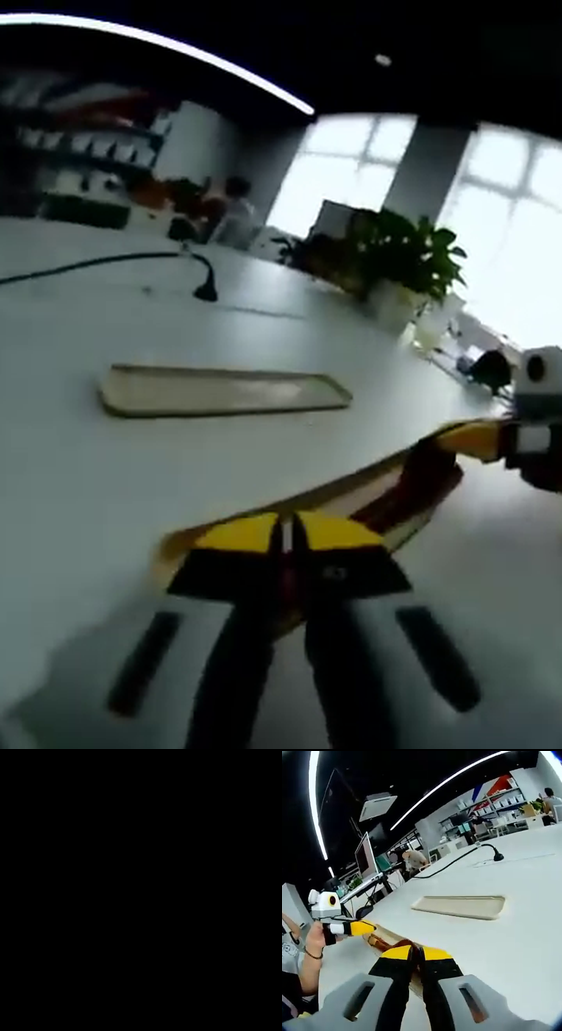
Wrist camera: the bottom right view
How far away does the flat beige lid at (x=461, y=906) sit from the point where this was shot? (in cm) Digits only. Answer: 22.7
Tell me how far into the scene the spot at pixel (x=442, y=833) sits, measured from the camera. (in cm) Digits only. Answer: 489.5
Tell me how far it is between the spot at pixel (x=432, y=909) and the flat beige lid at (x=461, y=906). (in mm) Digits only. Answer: 72
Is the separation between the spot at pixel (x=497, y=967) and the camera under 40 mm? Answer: No
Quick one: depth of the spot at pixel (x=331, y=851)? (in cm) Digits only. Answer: 344.8
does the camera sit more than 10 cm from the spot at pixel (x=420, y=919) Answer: Yes
